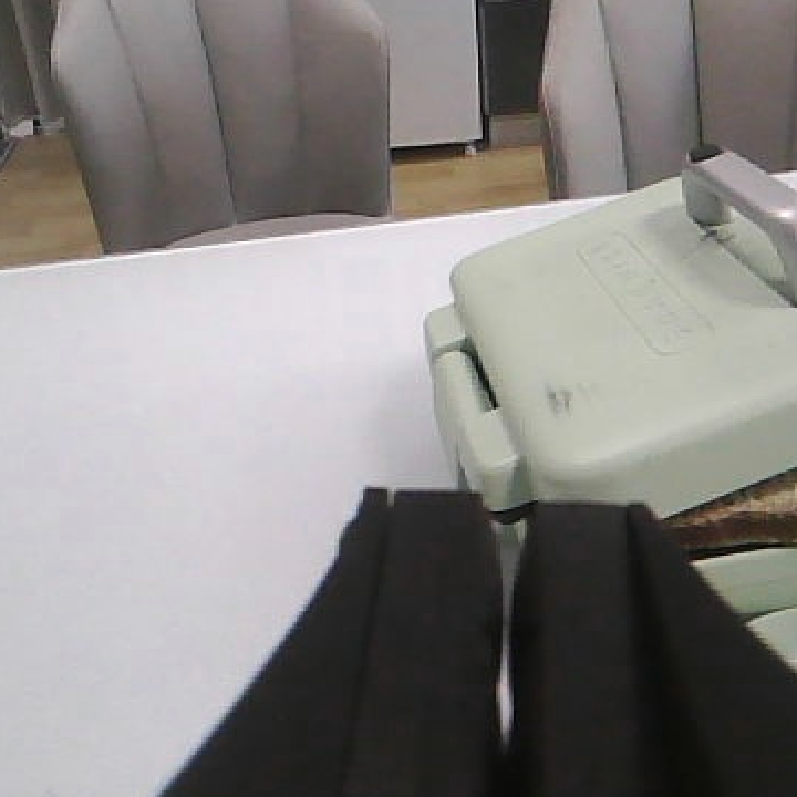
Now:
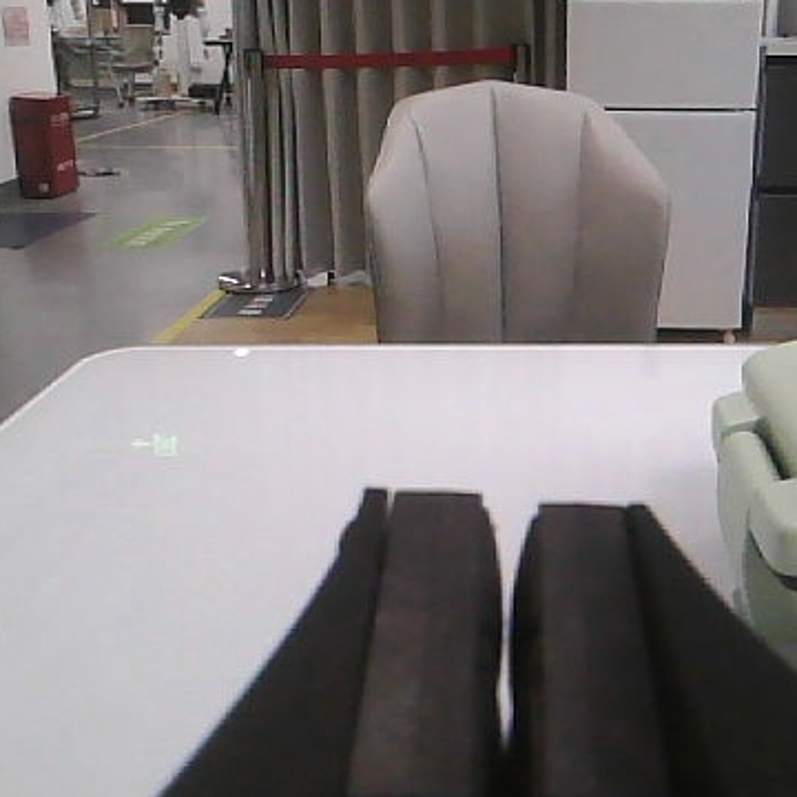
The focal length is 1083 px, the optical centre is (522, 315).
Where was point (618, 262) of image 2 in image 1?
[342, 105]
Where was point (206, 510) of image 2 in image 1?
out of view
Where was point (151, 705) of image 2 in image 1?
out of view
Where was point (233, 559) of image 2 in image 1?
out of view
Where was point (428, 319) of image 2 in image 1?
[146, 191]
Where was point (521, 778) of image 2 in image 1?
on the gripper
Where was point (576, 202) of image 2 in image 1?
[289, 45]
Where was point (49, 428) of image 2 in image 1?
out of view
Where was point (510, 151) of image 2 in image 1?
out of view
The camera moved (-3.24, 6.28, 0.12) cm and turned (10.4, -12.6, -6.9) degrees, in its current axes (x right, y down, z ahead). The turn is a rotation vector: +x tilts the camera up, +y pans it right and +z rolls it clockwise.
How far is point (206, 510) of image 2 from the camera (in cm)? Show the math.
Same point in image 1: out of view, so can't triangulate
Depth ≈ 62.0 cm
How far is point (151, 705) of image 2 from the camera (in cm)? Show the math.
Same point in image 1: out of view, so can't triangulate
Depth ≈ 44.7 cm
